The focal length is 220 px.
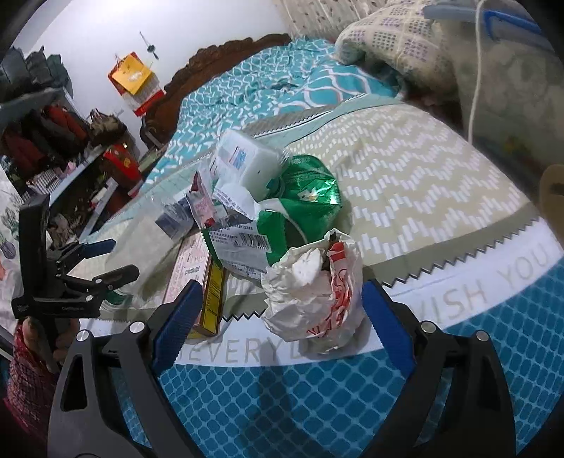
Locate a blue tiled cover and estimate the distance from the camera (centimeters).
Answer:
(299, 404), 10.3 centimeters

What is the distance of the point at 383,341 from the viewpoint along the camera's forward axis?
7.8 cm

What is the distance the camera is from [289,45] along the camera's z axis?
1557mm

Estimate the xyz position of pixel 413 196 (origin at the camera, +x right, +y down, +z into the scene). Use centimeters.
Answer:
(12.0, -2.9, 17.2)

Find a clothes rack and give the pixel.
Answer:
(43,141)

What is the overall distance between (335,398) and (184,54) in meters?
2.441

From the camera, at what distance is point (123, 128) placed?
1.565m

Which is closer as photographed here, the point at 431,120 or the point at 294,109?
the point at 431,120

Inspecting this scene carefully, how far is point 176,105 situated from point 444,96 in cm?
215.2

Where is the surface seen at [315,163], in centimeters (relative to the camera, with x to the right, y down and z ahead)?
(3.1, -6.0, 19.7)

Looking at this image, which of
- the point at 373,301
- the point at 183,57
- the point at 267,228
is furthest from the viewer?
the point at 183,57

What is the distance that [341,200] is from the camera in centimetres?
20.9

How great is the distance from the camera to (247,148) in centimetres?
18.2

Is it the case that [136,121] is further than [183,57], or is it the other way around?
[136,121]

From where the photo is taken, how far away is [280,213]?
5.57 inches

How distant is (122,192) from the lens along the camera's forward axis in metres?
1.674

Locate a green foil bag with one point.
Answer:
(306,197)

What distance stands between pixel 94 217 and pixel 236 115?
1.296 m

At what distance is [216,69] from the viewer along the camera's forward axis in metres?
1.601

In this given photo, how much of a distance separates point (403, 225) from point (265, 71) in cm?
180.1
